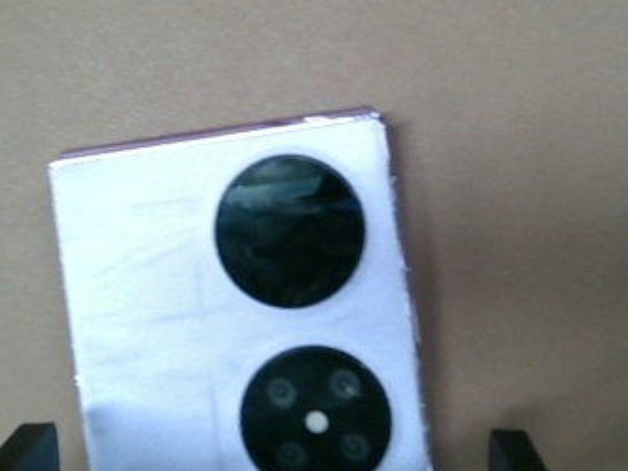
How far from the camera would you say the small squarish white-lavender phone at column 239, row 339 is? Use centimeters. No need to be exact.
The depth is 16 cm.
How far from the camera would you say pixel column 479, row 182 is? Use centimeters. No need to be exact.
The depth is 17 cm.
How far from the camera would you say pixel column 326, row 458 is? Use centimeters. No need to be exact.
The depth is 16 cm.
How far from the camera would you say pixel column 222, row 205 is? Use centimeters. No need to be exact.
The depth is 15 cm.
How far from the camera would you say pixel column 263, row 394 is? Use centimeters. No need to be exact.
The depth is 16 cm.
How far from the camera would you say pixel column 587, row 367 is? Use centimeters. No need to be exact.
The depth is 17 cm.
